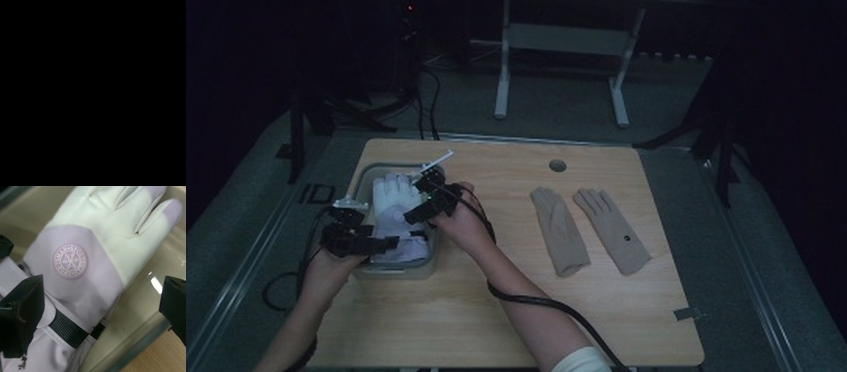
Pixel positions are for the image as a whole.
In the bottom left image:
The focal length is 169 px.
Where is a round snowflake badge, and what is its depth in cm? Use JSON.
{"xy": [70, 260], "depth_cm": 14.2}
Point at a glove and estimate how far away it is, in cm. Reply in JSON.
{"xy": [88, 244], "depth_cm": 14.5}
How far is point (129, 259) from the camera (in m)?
0.142
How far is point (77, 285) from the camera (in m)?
0.145
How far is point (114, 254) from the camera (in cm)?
14.4
